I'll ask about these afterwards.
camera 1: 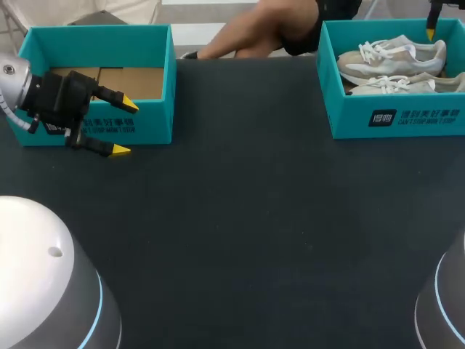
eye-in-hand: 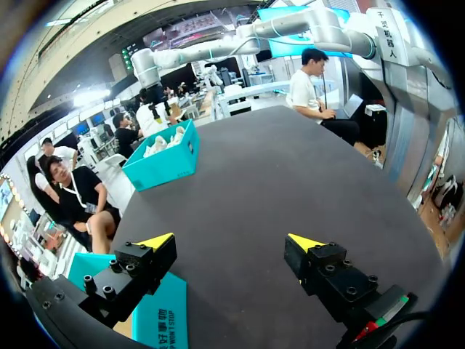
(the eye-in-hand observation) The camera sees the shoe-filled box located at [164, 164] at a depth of 55.2 centimetres.
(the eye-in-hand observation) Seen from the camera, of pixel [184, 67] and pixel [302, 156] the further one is pixel [184, 67].
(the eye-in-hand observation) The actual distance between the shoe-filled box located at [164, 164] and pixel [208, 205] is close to 25.7 centimetres.
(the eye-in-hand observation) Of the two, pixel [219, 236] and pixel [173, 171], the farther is pixel [173, 171].
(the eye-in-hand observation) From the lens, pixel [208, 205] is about 44.5 centimetres away.
